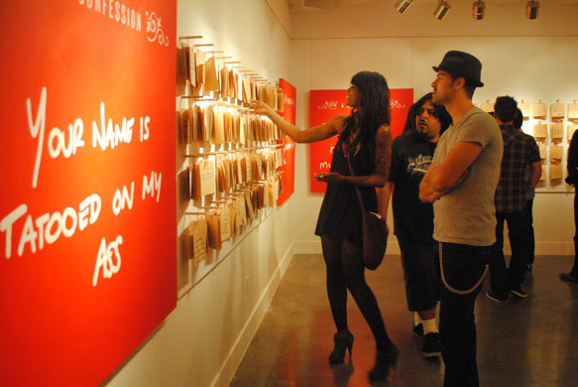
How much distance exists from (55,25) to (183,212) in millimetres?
1100

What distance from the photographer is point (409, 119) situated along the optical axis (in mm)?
3277

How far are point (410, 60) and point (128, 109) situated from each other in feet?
17.4

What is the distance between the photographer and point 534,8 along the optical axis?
531cm

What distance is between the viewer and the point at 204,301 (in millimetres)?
2435

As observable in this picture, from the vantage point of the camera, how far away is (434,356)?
3.17 metres

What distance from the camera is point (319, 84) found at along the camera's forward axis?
20.7 feet

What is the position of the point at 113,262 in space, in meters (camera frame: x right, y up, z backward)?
(-0.46, -0.18, -1.39)

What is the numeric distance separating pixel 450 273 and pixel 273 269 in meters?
2.63

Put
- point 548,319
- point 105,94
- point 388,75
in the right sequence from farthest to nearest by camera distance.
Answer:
point 388,75
point 548,319
point 105,94

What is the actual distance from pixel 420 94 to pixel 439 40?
0.69m

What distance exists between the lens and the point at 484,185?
211 cm

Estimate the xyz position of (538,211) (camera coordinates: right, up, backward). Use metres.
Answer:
(3.05, -0.22, -6.26)

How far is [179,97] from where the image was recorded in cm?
203

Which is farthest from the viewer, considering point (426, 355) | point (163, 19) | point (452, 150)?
point (426, 355)

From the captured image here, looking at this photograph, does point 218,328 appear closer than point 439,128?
Yes

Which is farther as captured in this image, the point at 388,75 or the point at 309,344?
the point at 388,75

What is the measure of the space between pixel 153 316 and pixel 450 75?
1.53 meters

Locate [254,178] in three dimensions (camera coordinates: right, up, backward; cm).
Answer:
(-22, 10, -329)

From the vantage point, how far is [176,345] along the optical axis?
206cm

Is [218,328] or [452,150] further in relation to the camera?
[218,328]

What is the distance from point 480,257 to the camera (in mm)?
2174

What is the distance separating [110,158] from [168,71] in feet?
1.75
